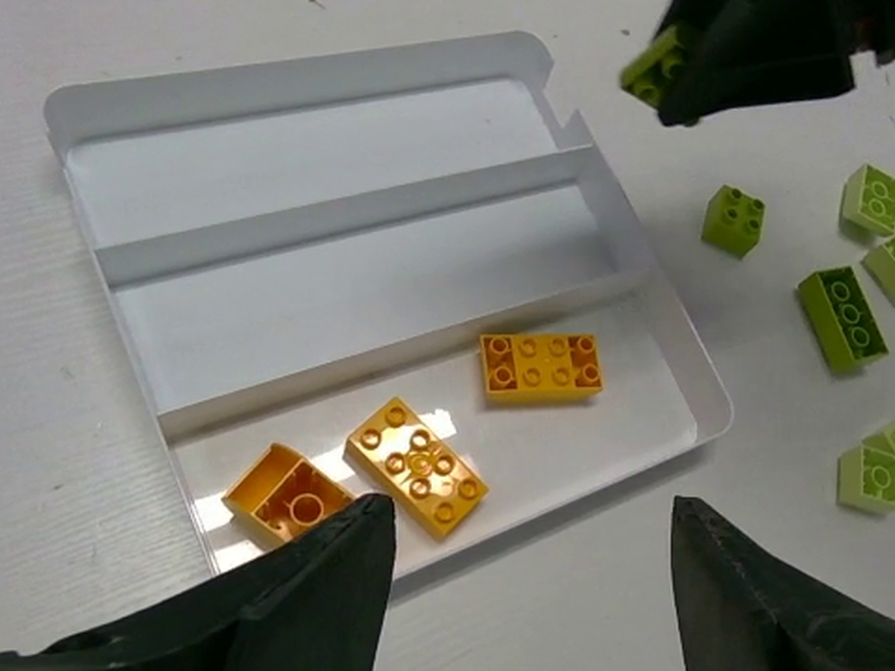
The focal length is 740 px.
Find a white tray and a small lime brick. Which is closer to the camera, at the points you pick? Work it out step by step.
White tray: at (311, 227), depth ≈ 37.3 cm
Small lime brick: at (733, 221), depth ≈ 45.5 cm
Compare the depths: 37.3 < 45.5
Closer to the camera: white tray
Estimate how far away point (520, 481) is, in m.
0.376
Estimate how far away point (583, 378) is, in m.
0.382
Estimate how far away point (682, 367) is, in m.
0.417
